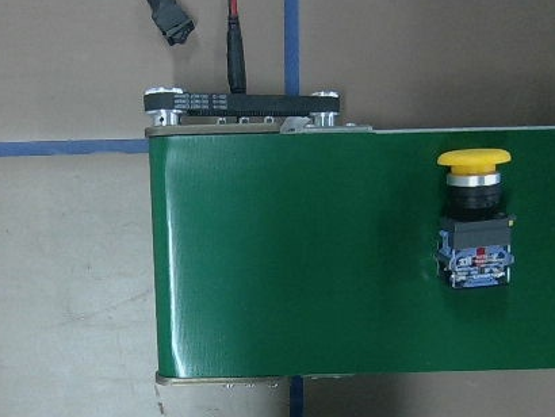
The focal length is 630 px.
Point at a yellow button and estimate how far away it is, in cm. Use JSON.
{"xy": [466, 160], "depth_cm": 36.2}
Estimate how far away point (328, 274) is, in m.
0.386
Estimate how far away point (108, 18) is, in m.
0.431
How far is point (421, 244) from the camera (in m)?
0.384
